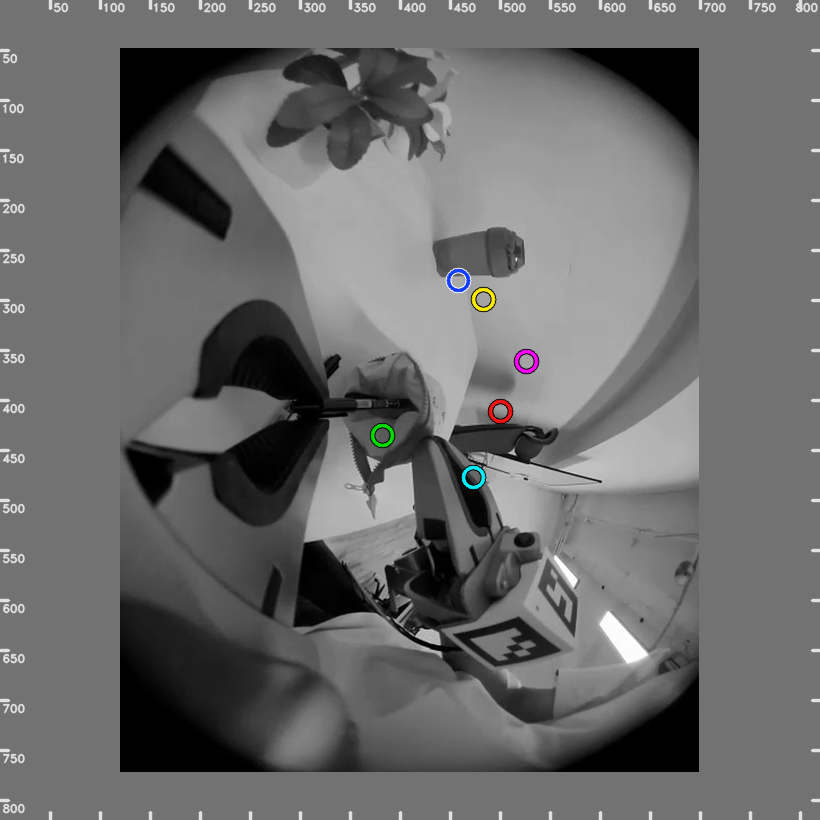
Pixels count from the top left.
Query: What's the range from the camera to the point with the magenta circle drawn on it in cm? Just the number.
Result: 64.6
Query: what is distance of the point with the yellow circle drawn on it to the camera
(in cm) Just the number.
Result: 48.8
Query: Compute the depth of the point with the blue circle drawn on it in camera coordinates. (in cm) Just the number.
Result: 35.5
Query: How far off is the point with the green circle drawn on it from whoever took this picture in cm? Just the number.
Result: 14.8
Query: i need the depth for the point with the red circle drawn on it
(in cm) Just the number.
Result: 117.6
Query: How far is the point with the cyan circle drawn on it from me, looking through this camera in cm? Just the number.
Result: 14.2
